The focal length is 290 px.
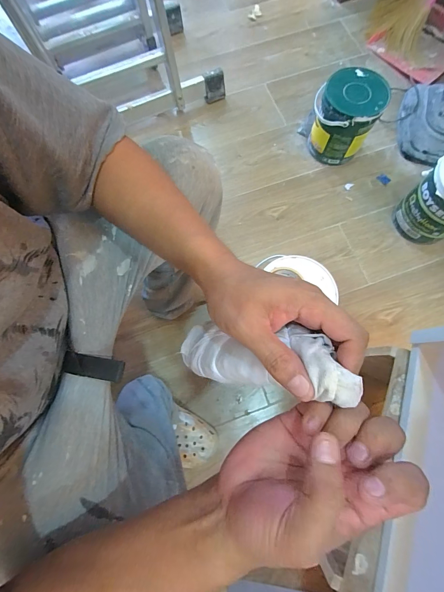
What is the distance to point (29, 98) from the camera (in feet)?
0.701

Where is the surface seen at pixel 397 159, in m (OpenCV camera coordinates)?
(0.575, -0.456, 0.899)

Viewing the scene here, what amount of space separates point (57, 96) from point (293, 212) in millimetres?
755

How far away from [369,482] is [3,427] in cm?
28.2

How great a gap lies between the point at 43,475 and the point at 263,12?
5.039 ft

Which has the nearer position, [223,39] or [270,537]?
[270,537]

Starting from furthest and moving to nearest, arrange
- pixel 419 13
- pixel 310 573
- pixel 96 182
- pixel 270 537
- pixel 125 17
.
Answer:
pixel 419 13 → pixel 125 17 → pixel 310 573 → pixel 96 182 → pixel 270 537

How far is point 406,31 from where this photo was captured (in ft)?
3.178

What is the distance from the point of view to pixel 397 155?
2.952ft

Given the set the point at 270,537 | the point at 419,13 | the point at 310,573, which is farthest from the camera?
the point at 419,13

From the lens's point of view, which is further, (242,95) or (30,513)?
(242,95)

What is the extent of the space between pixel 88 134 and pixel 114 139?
0.031m

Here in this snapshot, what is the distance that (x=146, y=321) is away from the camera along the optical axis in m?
0.821

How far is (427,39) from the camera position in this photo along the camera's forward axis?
999 millimetres

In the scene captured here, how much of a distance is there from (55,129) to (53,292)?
0.192m

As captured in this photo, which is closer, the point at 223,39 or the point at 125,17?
the point at 125,17

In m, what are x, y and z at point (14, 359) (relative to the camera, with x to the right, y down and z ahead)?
(-0.203, 0.059, 0.286)

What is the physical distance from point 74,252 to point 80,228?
0.035 m

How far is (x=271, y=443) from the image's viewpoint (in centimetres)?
23.0

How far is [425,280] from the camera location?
2.715ft

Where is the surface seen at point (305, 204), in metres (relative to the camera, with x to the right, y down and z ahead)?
(0.264, -0.301, 0.886)

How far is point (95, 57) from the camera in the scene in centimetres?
94.8

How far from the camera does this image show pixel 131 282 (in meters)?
0.401
